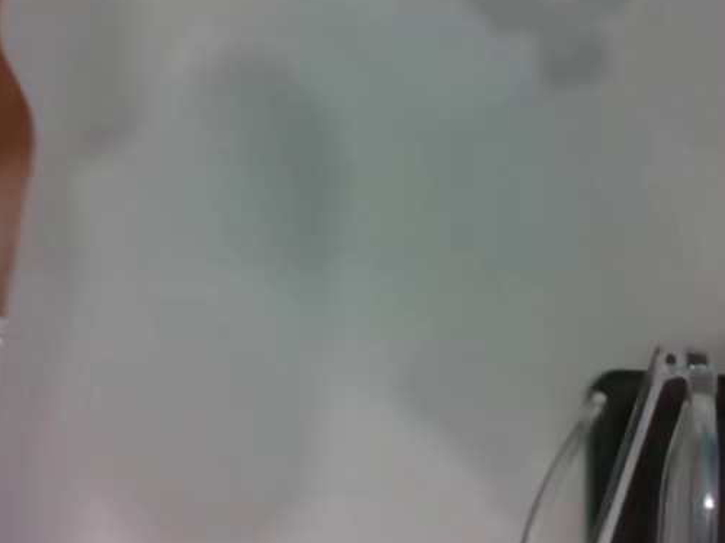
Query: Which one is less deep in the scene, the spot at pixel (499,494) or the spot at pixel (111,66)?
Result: The spot at pixel (499,494)
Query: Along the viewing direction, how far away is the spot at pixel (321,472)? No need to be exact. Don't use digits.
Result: Twelve inches
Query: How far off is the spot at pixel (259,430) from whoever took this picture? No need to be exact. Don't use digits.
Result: Twelve inches
